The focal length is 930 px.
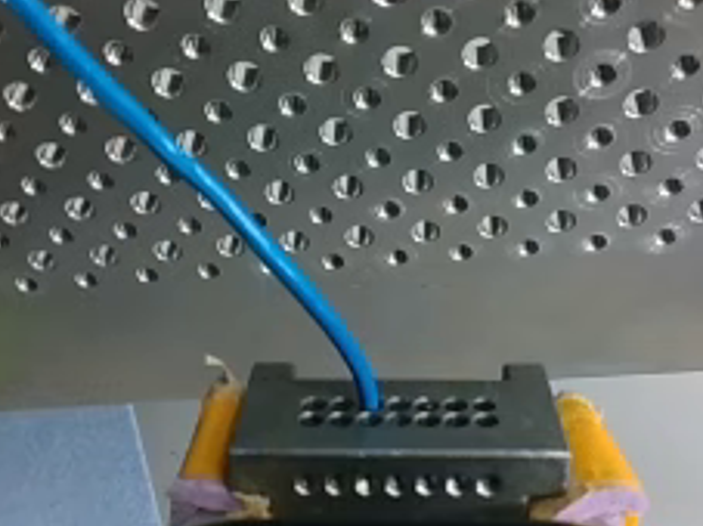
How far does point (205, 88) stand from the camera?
245mm

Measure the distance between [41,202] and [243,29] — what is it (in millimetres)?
89

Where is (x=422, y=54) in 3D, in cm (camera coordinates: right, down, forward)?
(1.8, -5.2, 23.3)

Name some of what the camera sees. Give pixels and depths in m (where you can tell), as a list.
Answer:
- connector (348, 474): 0.112 m
- blue cable (147, 119)

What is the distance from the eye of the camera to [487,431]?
0.115 metres

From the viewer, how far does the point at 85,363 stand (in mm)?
335

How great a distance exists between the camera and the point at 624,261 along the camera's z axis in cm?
28.2

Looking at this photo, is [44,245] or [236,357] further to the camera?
[236,357]

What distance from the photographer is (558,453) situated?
11.1cm

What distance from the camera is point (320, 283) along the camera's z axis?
29.8cm

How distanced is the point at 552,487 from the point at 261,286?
0.196m

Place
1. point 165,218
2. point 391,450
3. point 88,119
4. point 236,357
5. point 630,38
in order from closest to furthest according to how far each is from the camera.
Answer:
point 391,450
point 630,38
point 88,119
point 165,218
point 236,357

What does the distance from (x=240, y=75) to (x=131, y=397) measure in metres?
0.153

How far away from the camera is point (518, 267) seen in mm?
287

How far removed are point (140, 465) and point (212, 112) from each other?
35.0 centimetres

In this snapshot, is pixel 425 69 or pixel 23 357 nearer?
pixel 425 69

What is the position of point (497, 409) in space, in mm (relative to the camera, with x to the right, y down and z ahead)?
(19, 19, 119)

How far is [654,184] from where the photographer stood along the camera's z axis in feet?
0.850
